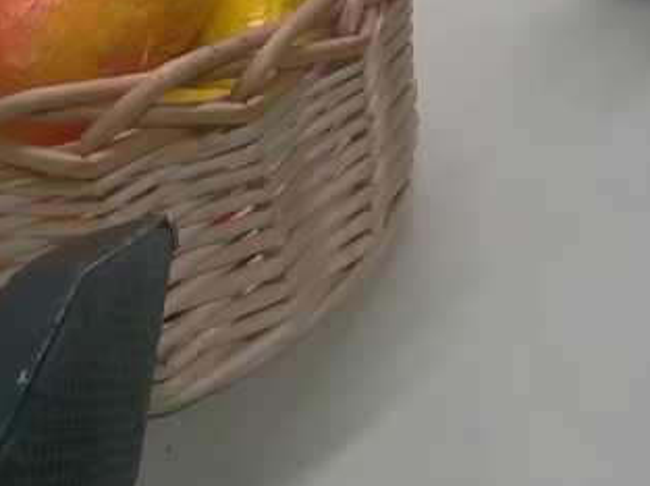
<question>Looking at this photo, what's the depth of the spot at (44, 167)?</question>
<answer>6.1 in from the camera.</answer>
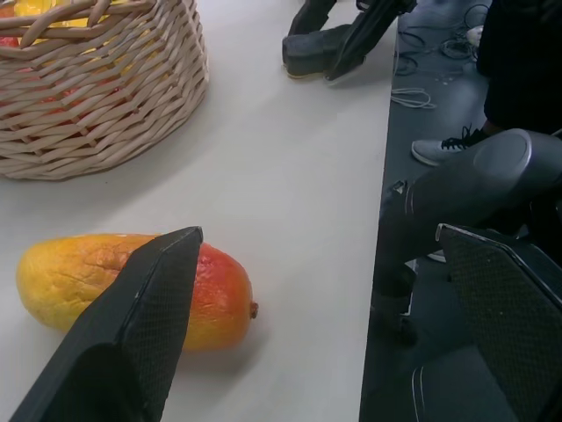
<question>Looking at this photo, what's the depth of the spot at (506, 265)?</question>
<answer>2.9 in from the camera.</answer>
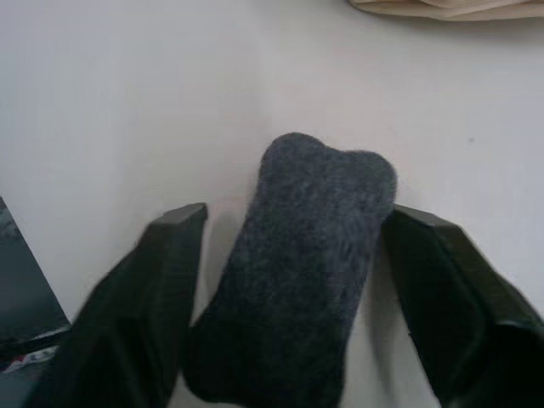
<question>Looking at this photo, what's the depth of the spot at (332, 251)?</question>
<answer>3.0 in from the camera.</answer>
